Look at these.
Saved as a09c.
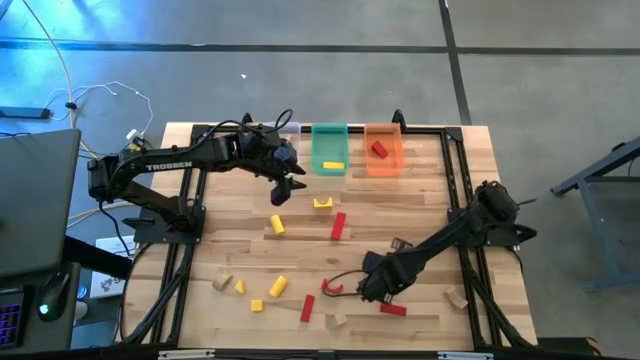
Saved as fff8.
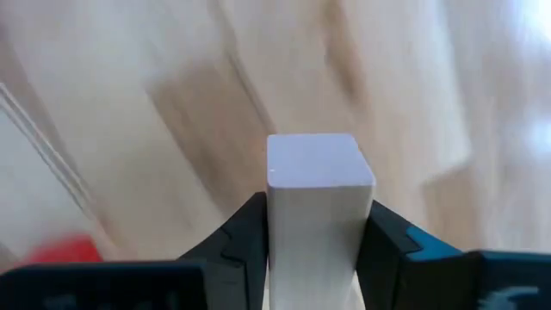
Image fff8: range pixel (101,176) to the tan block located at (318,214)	102mm
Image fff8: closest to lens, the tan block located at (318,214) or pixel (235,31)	the tan block located at (318,214)
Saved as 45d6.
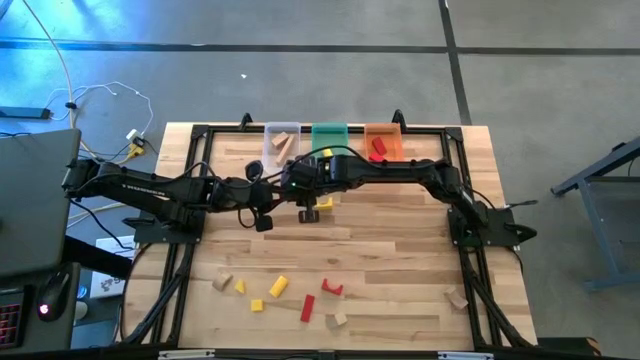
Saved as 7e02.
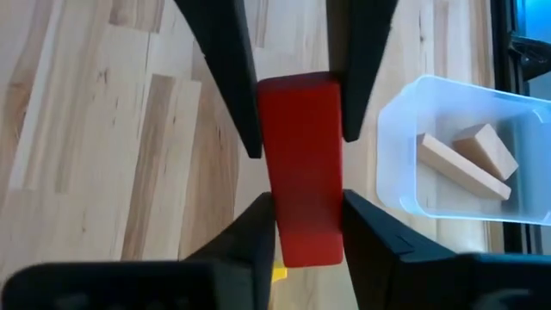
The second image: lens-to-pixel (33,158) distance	116mm
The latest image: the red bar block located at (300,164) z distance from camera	92mm
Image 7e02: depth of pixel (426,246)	64mm
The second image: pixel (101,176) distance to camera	123mm
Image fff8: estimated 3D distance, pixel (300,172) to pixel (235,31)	73mm
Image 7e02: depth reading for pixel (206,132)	256mm
